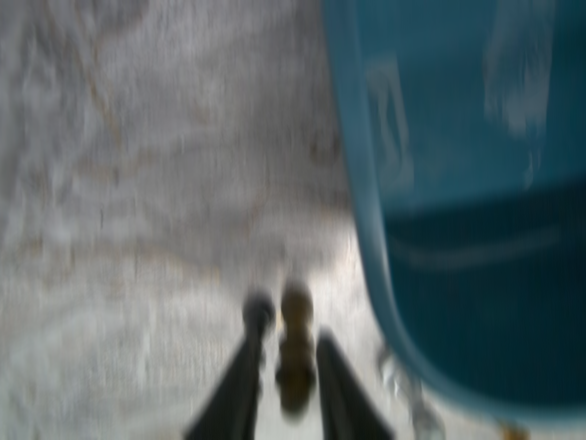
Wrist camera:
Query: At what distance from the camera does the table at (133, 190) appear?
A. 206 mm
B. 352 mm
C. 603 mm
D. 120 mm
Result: D.
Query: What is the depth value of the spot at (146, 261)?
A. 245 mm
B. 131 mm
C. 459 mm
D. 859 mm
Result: B.
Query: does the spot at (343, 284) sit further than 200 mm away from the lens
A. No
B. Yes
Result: A.
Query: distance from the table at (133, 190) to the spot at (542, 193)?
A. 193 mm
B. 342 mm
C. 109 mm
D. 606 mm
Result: A.
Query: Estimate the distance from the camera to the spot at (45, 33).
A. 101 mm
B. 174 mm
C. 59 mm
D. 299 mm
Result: A.
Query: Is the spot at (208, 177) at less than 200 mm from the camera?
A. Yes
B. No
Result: A.
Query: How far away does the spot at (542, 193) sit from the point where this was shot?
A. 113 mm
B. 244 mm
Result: A.
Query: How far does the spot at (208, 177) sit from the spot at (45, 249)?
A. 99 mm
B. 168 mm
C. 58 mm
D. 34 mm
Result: A.
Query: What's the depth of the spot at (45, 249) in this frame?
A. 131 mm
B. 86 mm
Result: A.
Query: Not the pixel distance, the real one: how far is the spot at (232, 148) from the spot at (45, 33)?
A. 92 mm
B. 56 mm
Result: A.
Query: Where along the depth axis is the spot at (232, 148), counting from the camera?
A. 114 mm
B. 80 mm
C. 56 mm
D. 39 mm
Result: A.
